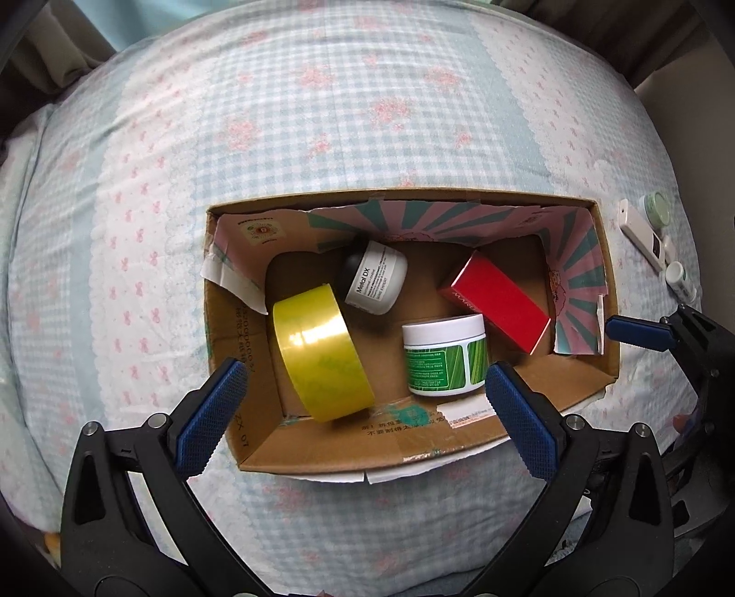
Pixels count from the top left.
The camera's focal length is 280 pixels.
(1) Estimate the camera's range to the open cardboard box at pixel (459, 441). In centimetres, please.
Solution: 16.1
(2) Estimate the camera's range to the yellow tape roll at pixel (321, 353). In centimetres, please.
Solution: 16.8
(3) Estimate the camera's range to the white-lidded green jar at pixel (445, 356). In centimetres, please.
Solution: 21.1
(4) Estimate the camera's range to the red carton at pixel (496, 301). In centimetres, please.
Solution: 23.1
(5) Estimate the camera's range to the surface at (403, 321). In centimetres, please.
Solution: 25.8
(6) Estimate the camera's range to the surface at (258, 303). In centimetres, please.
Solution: 22.2
